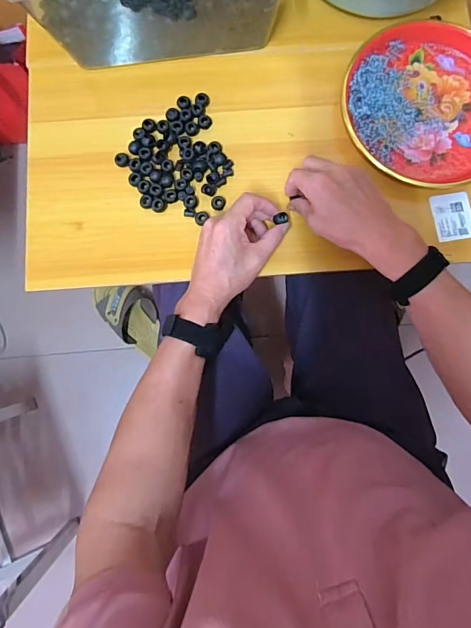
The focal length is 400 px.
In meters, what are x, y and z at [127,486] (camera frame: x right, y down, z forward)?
(-0.091, 0.142, 0.363)

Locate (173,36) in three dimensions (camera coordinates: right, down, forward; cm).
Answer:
(-7.7, -34.2, 45.3)

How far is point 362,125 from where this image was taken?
467 millimetres

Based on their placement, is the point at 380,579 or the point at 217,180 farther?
the point at 217,180

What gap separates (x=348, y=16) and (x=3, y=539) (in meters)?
1.09

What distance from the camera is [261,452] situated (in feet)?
1.44

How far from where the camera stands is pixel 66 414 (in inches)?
37.61

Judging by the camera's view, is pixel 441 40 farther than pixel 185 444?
Yes

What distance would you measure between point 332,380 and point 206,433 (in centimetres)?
18.6

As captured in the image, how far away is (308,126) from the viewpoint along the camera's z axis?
0.49 meters

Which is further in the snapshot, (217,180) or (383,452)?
(217,180)

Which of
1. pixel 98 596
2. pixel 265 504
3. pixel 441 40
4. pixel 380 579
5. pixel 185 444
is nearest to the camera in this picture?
pixel 380 579

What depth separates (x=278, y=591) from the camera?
0.27 meters

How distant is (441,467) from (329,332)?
8.40 inches

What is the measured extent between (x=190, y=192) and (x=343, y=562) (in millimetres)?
386

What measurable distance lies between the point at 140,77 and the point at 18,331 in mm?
678

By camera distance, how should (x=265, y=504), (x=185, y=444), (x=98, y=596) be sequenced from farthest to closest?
(x=185, y=444) > (x=265, y=504) > (x=98, y=596)

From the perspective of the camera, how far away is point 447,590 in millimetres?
253

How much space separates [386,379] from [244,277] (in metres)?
0.25

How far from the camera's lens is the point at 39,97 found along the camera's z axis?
488mm

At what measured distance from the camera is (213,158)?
18.72 inches

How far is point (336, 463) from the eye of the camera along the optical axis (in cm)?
39.4

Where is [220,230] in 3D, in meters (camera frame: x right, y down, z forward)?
(-0.016, -0.090, 0.413)
